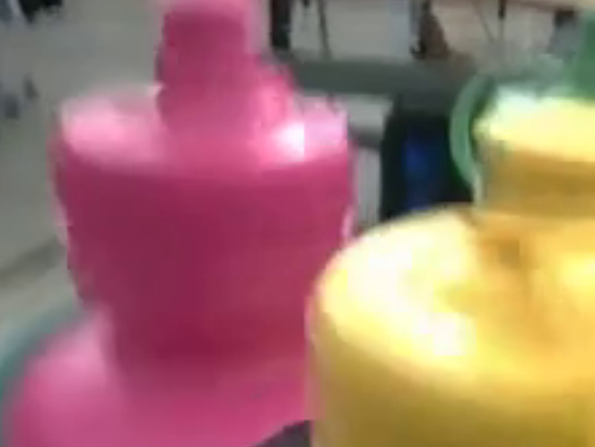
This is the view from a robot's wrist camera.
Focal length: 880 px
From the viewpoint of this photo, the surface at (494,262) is 9.0 centimetres away.
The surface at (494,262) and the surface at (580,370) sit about 1.7 centimetres from each other.
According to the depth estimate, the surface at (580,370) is 7.7 centimetres from the camera.
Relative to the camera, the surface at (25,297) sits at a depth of 248.7 centimetres.
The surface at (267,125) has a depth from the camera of 14.0 centimetres.
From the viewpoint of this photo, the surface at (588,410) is 7.5 centimetres away.
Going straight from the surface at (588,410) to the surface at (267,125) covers 7.8 centimetres.
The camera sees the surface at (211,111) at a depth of 13.8 centimetres.
